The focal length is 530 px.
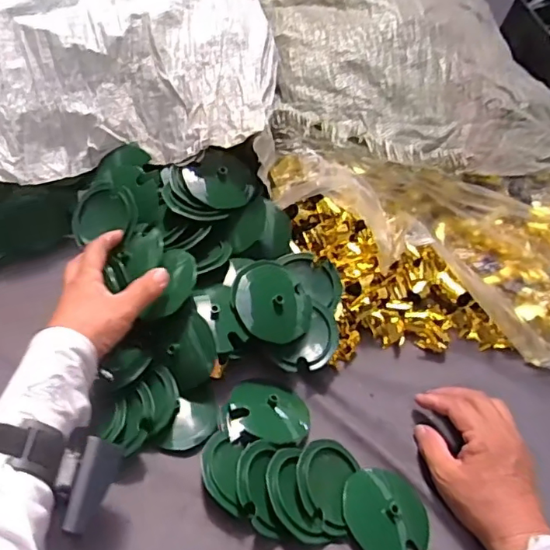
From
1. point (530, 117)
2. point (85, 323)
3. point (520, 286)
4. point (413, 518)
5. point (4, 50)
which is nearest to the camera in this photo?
point (85, 323)

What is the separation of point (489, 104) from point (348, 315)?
0.31 meters

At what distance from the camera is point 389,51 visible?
0.69 m

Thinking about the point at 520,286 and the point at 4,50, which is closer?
the point at 4,50

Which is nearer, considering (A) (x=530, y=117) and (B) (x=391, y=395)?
(B) (x=391, y=395)

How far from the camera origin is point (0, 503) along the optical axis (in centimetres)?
29.4

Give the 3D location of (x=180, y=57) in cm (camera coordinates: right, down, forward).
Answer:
(-10.6, -23.8, 58.2)

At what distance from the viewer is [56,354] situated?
381 mm

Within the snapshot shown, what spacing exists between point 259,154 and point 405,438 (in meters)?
0.32

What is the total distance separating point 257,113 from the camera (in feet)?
1.85

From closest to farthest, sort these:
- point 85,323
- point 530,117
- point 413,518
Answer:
point 85,323, point 413,518, point 530,117

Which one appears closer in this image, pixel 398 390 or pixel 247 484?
pixel 247 484

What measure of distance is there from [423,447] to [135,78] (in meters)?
0.47

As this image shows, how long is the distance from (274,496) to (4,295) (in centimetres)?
34.1

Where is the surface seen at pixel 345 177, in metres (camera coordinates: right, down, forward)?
(0.066, -0.097, 0.563)

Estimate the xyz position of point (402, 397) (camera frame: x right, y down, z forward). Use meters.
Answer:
(0.122, 0.123, 0.556)

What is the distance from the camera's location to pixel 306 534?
432mm

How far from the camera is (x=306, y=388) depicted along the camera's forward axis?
538mm

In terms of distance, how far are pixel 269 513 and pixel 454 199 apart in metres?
0.41

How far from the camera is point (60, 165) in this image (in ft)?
1.82

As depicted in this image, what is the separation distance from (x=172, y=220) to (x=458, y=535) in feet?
1.28

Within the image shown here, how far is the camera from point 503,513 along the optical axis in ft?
1.46

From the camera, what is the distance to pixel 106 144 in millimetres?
565
